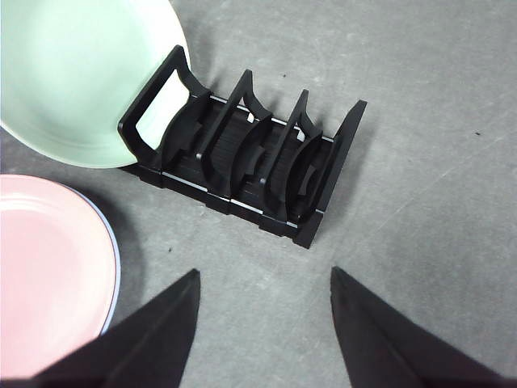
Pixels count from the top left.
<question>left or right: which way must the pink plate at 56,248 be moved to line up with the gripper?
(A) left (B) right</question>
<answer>(B)</answer>
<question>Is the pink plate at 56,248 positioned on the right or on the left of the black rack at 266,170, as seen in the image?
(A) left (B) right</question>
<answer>(A)</answer>
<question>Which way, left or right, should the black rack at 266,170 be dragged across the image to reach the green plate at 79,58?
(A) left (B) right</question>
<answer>(A)</answer>
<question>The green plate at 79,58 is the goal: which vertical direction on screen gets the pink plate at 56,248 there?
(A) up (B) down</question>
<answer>(A)</answer>
